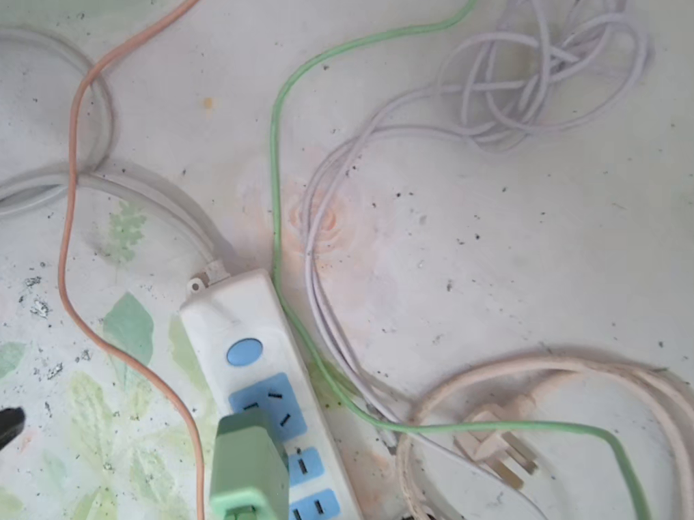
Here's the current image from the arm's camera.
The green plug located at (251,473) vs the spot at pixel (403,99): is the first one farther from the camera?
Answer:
No.
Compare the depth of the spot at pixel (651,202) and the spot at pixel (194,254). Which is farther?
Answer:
spot at pixel (651,202)
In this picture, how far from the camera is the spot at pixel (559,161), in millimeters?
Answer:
293
